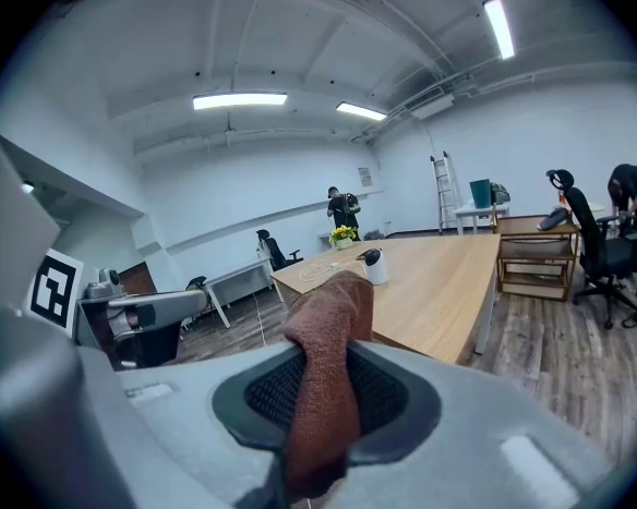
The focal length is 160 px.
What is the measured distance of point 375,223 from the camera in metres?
4.545

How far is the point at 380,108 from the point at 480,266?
168.81 inches

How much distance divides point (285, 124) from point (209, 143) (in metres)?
1.510

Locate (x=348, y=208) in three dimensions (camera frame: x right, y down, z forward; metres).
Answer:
(0.549, -0.852, 2.956)

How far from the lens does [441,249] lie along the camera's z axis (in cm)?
61.6

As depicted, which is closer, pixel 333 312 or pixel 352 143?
pixel 333 312

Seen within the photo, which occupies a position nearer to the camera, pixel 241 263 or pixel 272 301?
pixel 272 301

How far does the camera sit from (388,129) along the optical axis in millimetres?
3764

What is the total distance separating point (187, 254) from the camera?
2561mm

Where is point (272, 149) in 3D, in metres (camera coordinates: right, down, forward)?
(-1.016, -2.241, 3.159)

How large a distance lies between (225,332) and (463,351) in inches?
100.75

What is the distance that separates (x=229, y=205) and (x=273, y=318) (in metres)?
2.204

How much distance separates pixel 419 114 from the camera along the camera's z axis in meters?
2.631

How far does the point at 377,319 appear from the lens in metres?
0.348

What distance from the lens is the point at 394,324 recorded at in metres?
0.313

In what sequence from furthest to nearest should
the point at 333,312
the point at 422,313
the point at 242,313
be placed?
the point at 242,313 → the point at 422,313 → the point at 333,312

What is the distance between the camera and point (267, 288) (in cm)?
334.8

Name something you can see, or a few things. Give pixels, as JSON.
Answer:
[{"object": "brown cloth", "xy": [324, 364]}]
